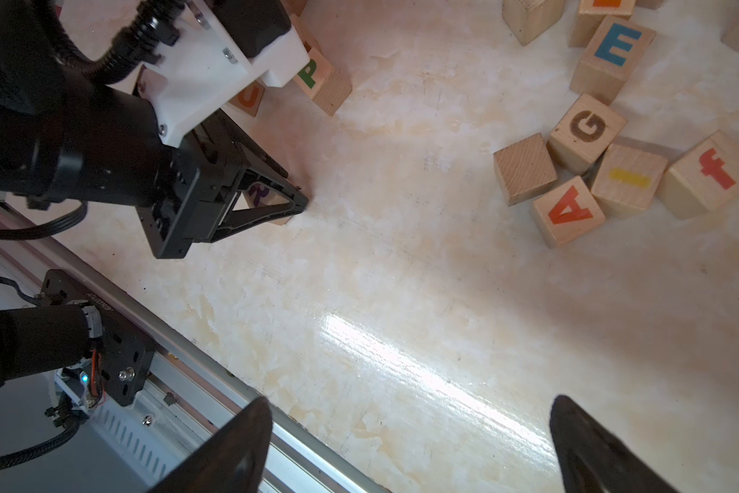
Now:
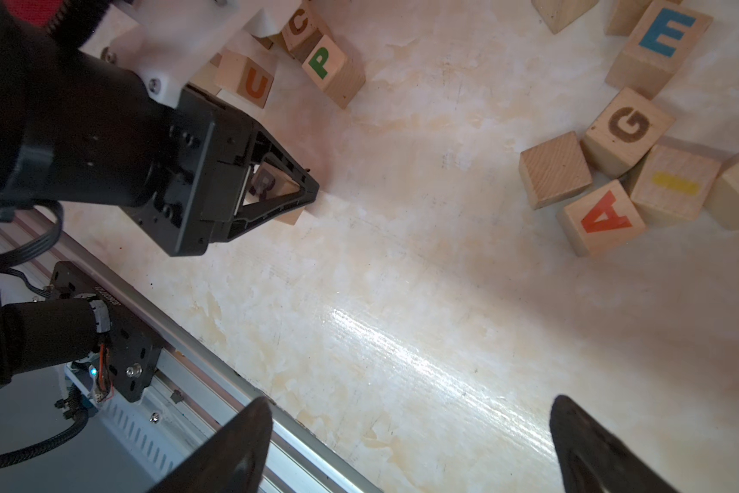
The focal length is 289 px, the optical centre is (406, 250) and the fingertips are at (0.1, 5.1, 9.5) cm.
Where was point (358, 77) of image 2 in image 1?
[344, 86]
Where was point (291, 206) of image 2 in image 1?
[278, 215]
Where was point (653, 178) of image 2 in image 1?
[610, 173]
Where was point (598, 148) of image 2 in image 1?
[563, 148]
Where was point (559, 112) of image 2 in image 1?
[529, 116]
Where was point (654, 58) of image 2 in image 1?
[608, 67]
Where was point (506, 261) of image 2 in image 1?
[484, 255]
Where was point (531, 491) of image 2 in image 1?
[512, 471]
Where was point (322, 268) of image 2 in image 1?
[313, 267]
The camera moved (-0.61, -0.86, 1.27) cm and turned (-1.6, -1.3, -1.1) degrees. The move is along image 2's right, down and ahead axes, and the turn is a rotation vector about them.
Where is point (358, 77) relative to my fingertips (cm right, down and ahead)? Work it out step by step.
Match in image 1: (344, 86)
Lens distortion: small
Without the rotation = (344, 86) rotated by (1.6, 1.3, 1.1) degrees = (353, 75)
Parallax in x = 353 - 358 = -5 px, too small to triangulate
Depth by eye ~ 22.9 cm
Right of the camera ~ -3.9 cm
Down from the camera ~ -12.8 cm
From the fingertips = (right, down, depth) - fingertips = (-3.9, -12.8, 22.9) - (0.1, 5.1, 9.5) = (-4.0, -17.9, 13.4) cm
If I closed now, would that point be between the fingertips? no
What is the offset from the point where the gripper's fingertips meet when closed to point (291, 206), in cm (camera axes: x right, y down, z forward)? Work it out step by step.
Match in image 1: (278, 215)
Lens distortion: small
Without the rotation = (278, 215) rotated by (1.6, 1.3, 1.1) degrees = (286, 205)
Parallax in x = 286 - 291 = -5 px, too small to triangulate
Depth by eye ~ 20.8 cm
Right of the camera ~ -8.3 cm
Down from the camera ~ -3.0 cm
From the fingertips = (right, down, depth) - fingertips = (-8.3, -3.0, 20.8) - (0.1, 5.1, 9.5) = (-8.4, -8.1, 11.3) cm
If I closed now, would that point be between the fingertips? no
